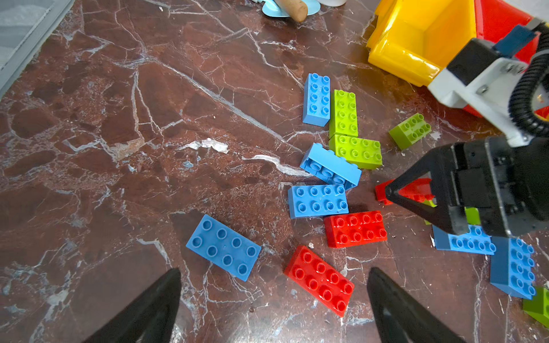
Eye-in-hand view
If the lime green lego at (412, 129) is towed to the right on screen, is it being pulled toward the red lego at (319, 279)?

no

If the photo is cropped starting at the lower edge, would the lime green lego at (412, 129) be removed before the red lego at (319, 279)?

no

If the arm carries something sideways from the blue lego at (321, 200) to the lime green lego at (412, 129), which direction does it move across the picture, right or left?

right

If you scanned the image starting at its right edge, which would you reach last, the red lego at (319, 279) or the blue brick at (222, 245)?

the blue brick

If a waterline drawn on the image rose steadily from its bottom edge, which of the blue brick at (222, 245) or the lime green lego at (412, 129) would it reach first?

the blue brick

